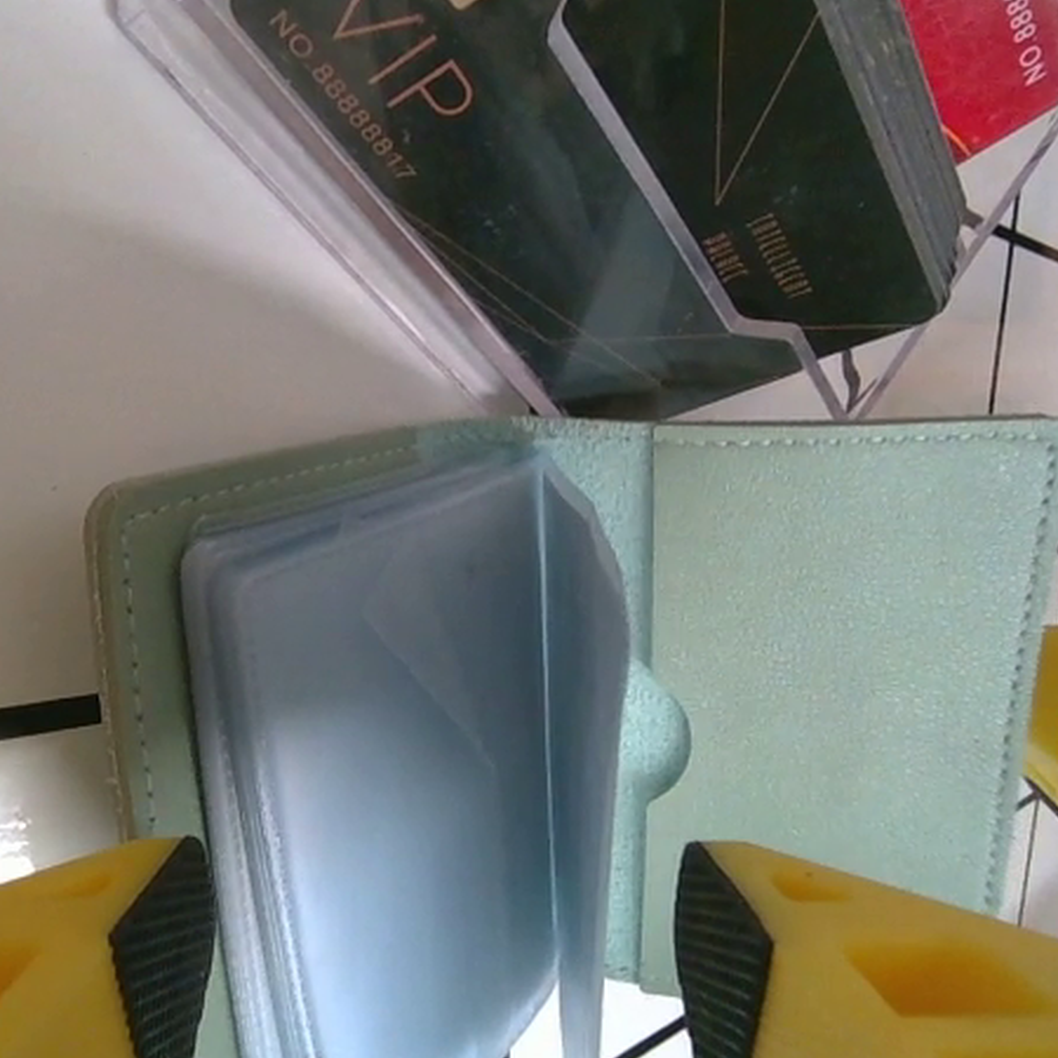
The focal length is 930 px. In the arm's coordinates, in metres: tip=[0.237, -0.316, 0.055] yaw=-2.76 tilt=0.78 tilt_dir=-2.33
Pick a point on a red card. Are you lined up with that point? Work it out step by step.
Red card: pixel (995, 34)
Where the gripper would land if lowered straight down: (305, 802)
Gap right in the image ~ 0.092 m
Gap up in the image ~ 0.099 m
Image right, in the arm's axes = (cos(yaw), sin(yaw)) = (cos(-2.76), sin(-2.76)) = (-0.928, -0.372)
Image up, in the arm's axes = (-sin(yaw), cos(yaw)) = (0.372, -0.928)
Move = gap right * image right + gap up * image up = 0.092 * (-0.928, -0.372) + 0.099 * (0.372, -0.928) = (-0.049, -0.126) m
Target = tip + move = (0.237, -0.316) + (-0.049, -0.126) = (0.188, -0.442) m
Distance to move = sqrt((-0.049)**2 + (-0.126)**2) = 0.135 m
Lined up (within 0.02 m)? 0.135 >= 0.02, so no
